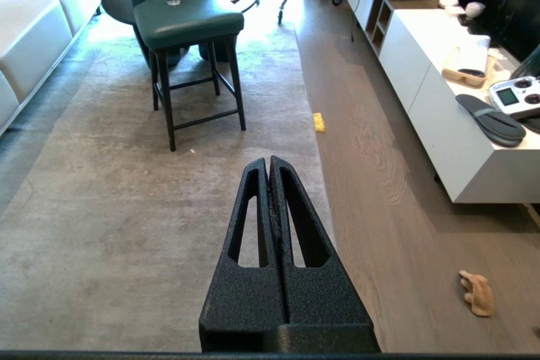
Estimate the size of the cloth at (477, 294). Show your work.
Actual span ≈ 14.0 cm
Edges: (473, 273), (483, 316)
Span in the image = √((483 - 473)² + (316 - 273)²) = 44 px
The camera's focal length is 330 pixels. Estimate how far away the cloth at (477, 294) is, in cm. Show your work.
Distance = focal length · actual span / span in the image = 330 · 14.0 / 44 = 105.0 cm
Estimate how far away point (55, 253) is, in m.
1.26
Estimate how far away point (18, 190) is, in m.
1.48
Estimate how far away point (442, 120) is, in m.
1.35
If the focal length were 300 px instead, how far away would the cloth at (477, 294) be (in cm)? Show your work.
Distance = focal length · actual span / span in the image = 300 · 14.0 / 44 = 95.5 cm
